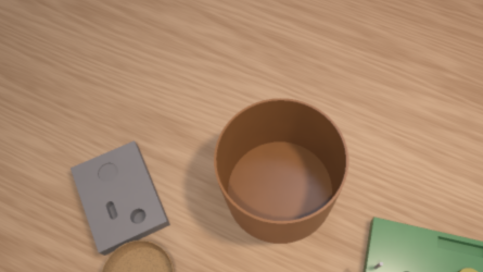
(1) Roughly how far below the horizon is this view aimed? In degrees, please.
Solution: 64
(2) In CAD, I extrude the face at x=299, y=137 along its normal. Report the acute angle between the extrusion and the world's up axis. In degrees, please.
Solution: 89
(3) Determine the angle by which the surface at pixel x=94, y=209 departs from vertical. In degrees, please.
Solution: 90
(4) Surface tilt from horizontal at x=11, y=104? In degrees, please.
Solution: 0
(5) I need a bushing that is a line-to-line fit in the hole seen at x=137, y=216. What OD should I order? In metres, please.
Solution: 0.028
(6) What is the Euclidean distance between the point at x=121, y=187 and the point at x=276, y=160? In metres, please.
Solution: 0.289
